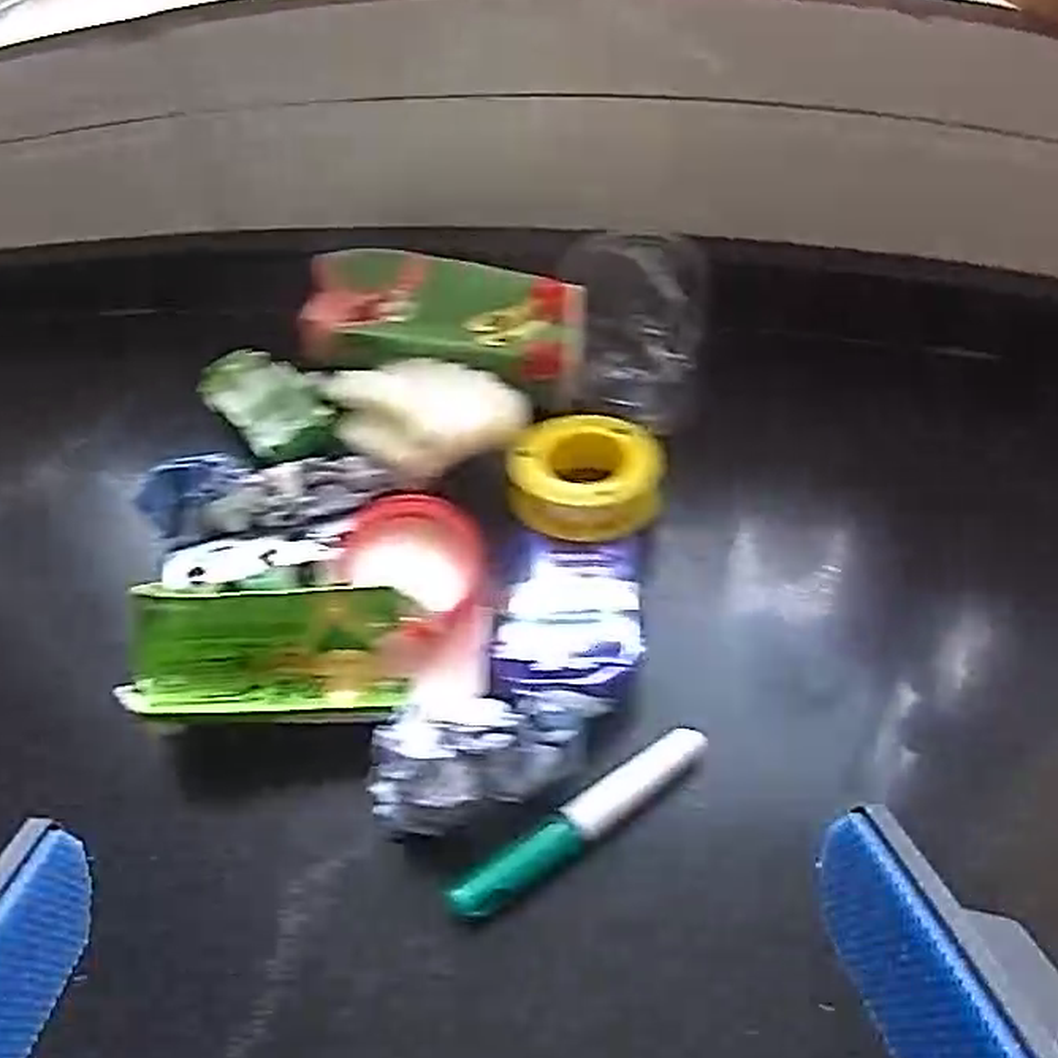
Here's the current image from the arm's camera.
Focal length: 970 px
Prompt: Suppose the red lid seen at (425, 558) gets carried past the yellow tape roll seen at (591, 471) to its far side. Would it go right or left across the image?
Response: Right.

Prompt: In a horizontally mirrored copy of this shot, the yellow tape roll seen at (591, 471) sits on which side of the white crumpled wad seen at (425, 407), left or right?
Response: Left.

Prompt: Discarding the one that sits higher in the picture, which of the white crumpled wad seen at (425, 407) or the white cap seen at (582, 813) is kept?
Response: The white cap.

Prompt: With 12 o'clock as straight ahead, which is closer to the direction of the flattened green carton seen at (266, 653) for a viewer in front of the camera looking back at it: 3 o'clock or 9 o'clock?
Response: 3 o'clock.

